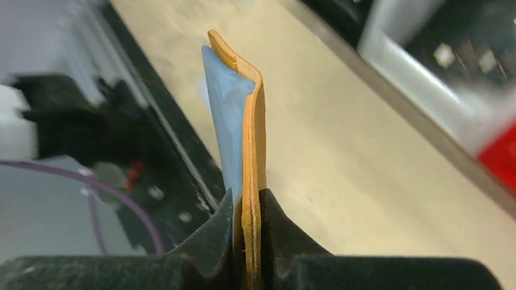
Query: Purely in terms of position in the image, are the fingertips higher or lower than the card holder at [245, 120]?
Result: lower
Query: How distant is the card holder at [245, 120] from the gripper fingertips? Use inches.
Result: 1.8
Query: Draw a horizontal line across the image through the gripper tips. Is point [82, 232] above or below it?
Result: below
